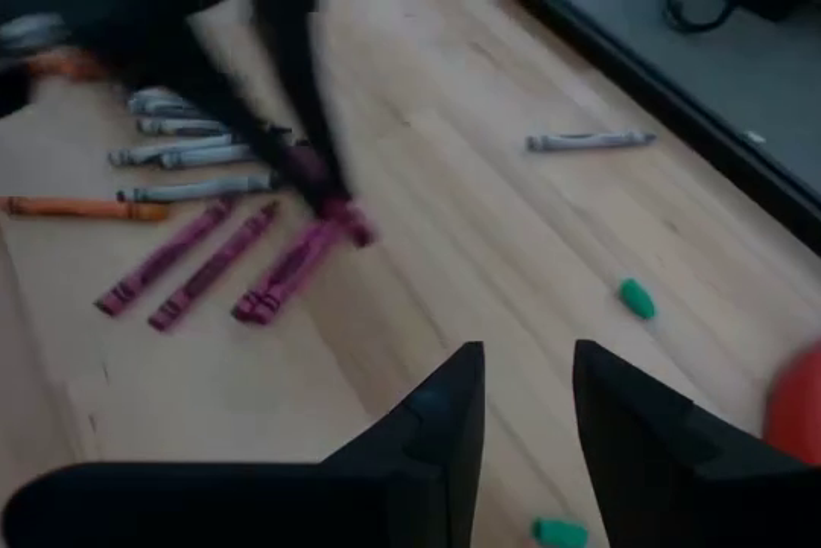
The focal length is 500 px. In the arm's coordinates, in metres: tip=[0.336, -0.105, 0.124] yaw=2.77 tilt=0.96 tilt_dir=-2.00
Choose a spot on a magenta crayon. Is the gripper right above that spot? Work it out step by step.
Magenta crayon: at (120, 296)
Where the gripper would land: (480, 485)
Error right in the picture ≈ -0.181 m
Error up in the picture ≈ 0.083 m
Picture right, in the arm's axes = (cos(yaw), sin(yaw)) = (cos(2.77), sin(2.77)) = (-0.932, 0.363)
Picture up, in the arm's axes = (-sin(yaw), cos(yaw)) = (-0.363, -0.932)
Move = error right × picture right + error up × picture up = -0.181 × (-0.932, 0.363) + 0.083 × (-0.363, -0.932) = (0.139, -0.143) m
Goal = tip + move = (0.336, -0.105) + (0.139, -0.143) = (0.475, -0.248) m
Distance to move = √(0.139² + (-0.143)²) = 0.199 m
Lined up (within 0.02 m)? 0.199 ≥ 0.02, so no
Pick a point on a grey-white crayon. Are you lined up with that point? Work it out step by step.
Grey-white crayon: at (543, 143)
Where the gripper would land: (480, 485)
Error right in the picture ≈ 0.041 m
Error up in the picture ≈ 0.211 m
Picture right, in the arm's axes = (cos(yaw), sin(yaw)) = (cos(2.77), sin(2.77)) = (-0.932, 0.363)
Picture up, in the arm's axes = (-sin(yaw), cos(yaw)) = (-0.363, -0.932)
Move = error right × picture right + error up × picture up = 0.041 × (-0.932, 0.363) + 0.211 × (-0.363, -0.932) = (-0.115, -0.182) m
Goal = tip + move = (0.336, -0.105) + (-0.115, -0.182) = (0.221, -0.287) m
Distance to move = √((-0.115)² + (-0.182)²) = 0.215 m
Lined up (within 0.02 m)? 0.215 ≥ 0.02, so no
